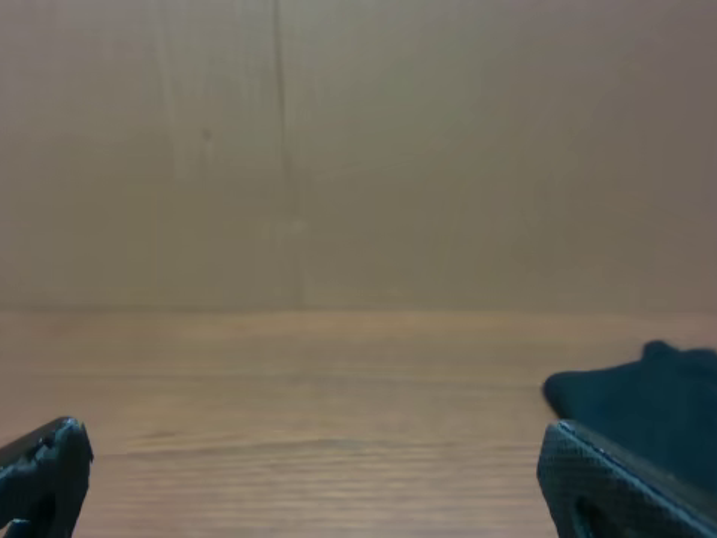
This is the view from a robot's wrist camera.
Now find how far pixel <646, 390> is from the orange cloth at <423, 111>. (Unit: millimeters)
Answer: Can't see any orange cloth.
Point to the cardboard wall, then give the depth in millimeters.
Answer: <289, 150>, 596 millimeters
